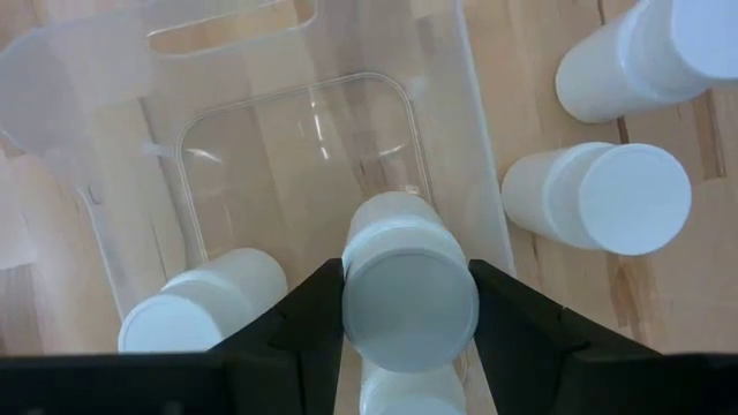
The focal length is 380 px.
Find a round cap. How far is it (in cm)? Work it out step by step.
Location: (637, 189)
Endpoints: (579, 199), (690, 199)
Apparent span = 690 - 579 = 111 px
Actual span ≈ 3.4 cm
Distance = focal length · actual span / apparent span = 380 · 3.4 / 111 = 11.6 cm
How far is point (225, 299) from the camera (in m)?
0.127
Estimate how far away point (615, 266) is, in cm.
18.8
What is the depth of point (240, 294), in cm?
13.5
